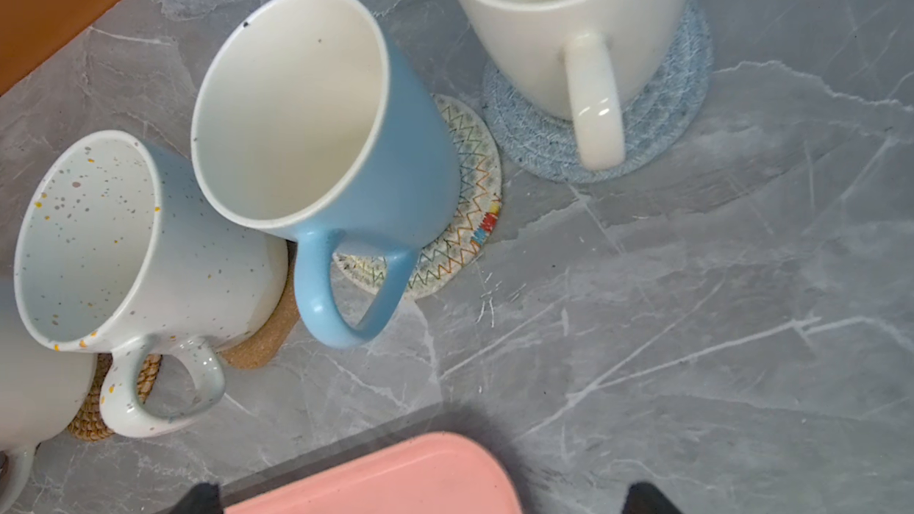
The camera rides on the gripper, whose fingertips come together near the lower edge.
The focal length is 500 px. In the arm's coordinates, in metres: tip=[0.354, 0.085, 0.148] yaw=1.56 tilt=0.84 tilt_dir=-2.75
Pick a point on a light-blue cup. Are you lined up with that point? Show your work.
Light-blue cup: at (321, 143)
Spot straight below the gripper: (552, 435)
Offset right in the image ≈ -0.087 m
Offset up in the image ≈ 0.123 m
Image right, in the arm's axes = (cos(yaw), sin(yaw)) = (cos(1.56), sin(1.56)) = (0.011, 1.000)
Image up, in the arm's axes = (-sin(yaw), cos(yaw)) = (-1.000, 0.011)
Move = offset right × image right + offset up × image up = -0.087 × (0.011, 1.000) + 0.123 × (-1.000, 0.011) = (-0.124, -0.086) m
Goal = tip + move = (0.354, 0.085) + (-0.124, -0.086) = (0.230, -0.001) m
Distance to move = √((-0.124)² + (-0.086)²) = 0.151 m
Lined up (within 0.02 m)? 0.151 ≥ 0.02, so no
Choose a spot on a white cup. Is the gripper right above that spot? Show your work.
White cup: at (140, 278)
Spot straight below the gripper: (552, 435)
Offset right in the image ≈ -0.134 m
Offset up in the image ≈ 0.059 m
Image right, in the arm's axes = (cos(yaw), sin(yaw)) = (cos(1.56), sin(1.56)) = (0.011, 1.000)
Image up, in the arm's axes = (-sin(yaw), cos(yaw)) = (-1.000, 0.011)
Move = offset right × image right + offset up × image up = -0.134 × (0.011, 1.000) + 0.059 × (-1.000, 0.011) = (-0.060, -0.133) m
Goal = tip + move = (0.354, 0.085) + (-0.060, -0.133) = (0.294, -0.048) m
Distance to move = √((-0.060)² + (-0.133)²) = 0.146 m
Lined up (within 0.02 m)? 0.146 ≥ 0.02, so no
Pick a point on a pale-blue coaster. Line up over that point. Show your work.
Pale-blue coaster: at (532, 134)
Spot straight below the gripper: (552, 435)
Offset right in the image ≈ 0.002 m
Offset up in the image ≈ 0.131 m
Image right, in the arm's axes = (cos(yaw), sin(yaw)) = (cos(1.56), sin(1.56)) = (0.011, 1.000)
Image up, in the arm's axes = (-sin(yaw), cos(yaw)) = (-1.000, 0.011)
Move = offset right × image right + offset up × image up = 0.002 × (0.011, 1.000) + 0.131 × (-1.000, 0.011) = (-0.131, 0.003) m
Goal = tip + move = (0.354, 0.085) + (-0.131, 0.003) = (0.223, 0.088) m
Distance to move = √((-0.131)² + 0.003²) = 0.131 m
Lined up to begin with (within 0.02 m)? 0.131 ≥ 0.02, so no
